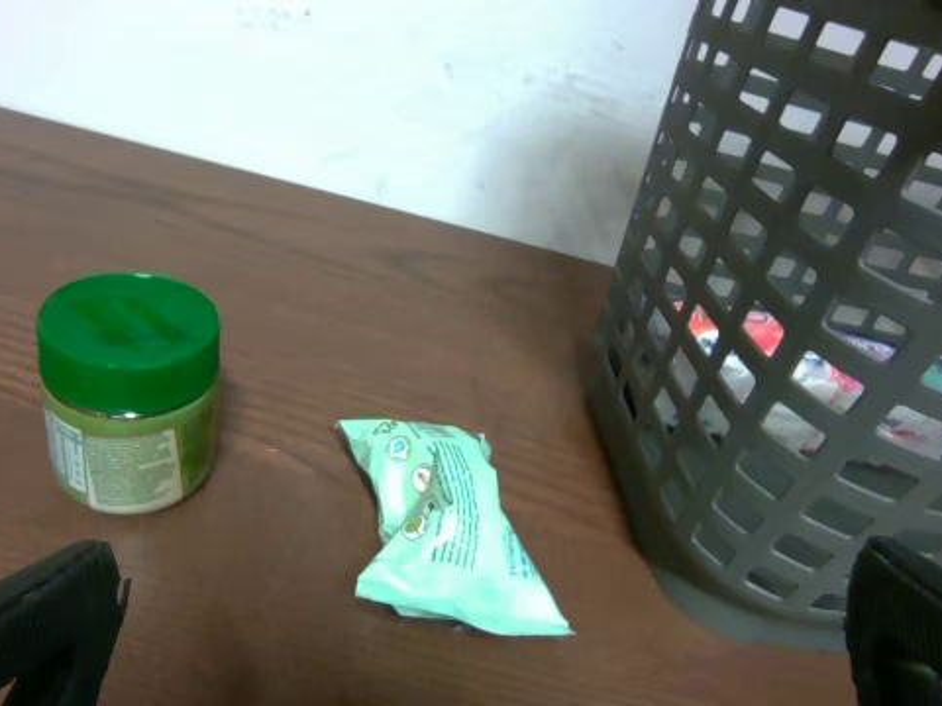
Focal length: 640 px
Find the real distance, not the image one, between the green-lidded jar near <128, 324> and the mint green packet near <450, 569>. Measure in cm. 15.4 cm.
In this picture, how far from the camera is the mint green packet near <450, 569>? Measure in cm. 24.0 cm.
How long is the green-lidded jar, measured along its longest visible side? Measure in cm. 9.9 cm.
